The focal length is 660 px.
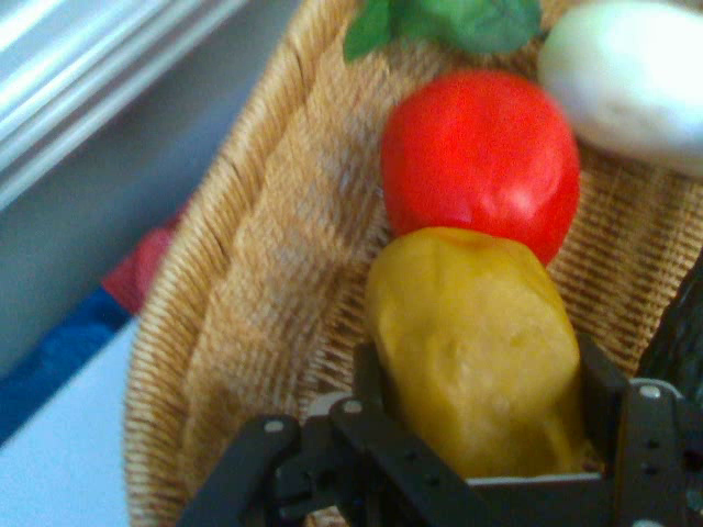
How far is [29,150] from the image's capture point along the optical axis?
388 millimetres

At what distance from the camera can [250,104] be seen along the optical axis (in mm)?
218

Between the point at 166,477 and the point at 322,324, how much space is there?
8.9 centimetres

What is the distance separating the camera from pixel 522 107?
0.748ft

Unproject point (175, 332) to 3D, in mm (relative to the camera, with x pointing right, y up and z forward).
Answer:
(-54, -21, 203)

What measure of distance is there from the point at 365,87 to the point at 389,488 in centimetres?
20.6

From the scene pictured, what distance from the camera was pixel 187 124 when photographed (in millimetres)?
552

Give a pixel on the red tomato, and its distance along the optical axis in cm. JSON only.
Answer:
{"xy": [479, 153], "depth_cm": 22.1}

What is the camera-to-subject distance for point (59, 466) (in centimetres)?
27.1

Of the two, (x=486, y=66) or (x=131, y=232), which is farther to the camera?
(x=131, y=232)

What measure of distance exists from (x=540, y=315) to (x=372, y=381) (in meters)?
0.04

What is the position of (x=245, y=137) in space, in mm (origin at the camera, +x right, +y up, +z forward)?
(-35, 41, 215)

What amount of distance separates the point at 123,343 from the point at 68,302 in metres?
0.33

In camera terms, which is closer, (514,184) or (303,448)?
(303,448)

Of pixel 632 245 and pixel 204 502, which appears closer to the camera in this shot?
pixel 204 502

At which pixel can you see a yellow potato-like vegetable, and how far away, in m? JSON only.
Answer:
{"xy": [477, 346], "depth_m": 0.156}

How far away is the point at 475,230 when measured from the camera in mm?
216

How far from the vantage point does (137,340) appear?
0.20m

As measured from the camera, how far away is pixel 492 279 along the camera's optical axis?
16.7 centimetres
